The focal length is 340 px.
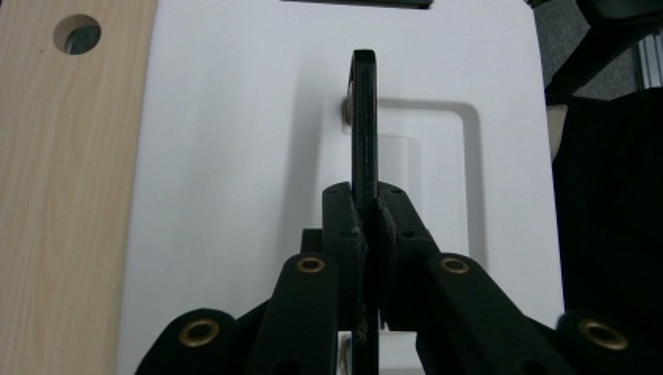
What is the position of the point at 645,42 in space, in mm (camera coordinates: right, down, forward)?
(1016, -470, 1096)

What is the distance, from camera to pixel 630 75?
3.571 feet

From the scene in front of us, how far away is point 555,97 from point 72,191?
0.658 meters

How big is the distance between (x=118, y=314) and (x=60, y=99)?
0.231 metres

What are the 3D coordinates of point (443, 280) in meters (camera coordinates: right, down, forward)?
(0.023, 0.019, 0.069)

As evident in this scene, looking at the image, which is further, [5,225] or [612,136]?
[612,136]

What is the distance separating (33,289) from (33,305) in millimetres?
14

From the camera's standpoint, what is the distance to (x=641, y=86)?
107.0 cm

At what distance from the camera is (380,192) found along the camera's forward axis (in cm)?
11.2

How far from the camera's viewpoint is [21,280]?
0.315m

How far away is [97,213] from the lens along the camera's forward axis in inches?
13.01

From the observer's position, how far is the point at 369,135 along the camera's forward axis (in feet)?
0.364

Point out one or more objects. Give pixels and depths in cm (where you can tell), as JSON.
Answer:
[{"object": "handle", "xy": [363, 117], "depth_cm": 11.3}, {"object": "lid", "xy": [235, 157]}]

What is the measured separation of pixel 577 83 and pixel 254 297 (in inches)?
26.51

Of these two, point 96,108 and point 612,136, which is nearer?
point 96,108

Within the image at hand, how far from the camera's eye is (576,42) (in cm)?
110.3

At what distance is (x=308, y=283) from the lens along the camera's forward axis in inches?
2.68

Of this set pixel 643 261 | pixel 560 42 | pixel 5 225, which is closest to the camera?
pixel 5 225
